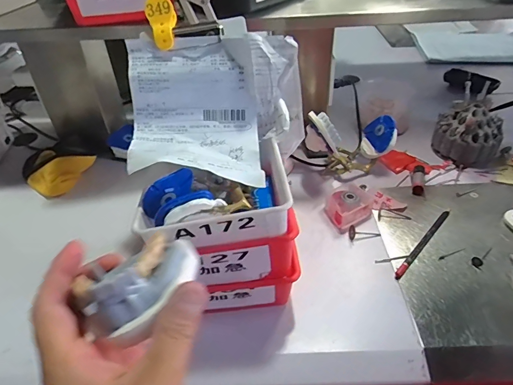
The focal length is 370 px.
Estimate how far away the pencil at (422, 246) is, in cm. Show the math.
Edges: (448, 210), (395, 278)
True size parallel to the image plane: about 11.8 cm
Apparent size = sqrt((448 - 395)^2 + (278 - 210)^2) = 86 px
Distance = focal length * true size / apparent size = 370 * 11.8 / 86 = 50.8 cm
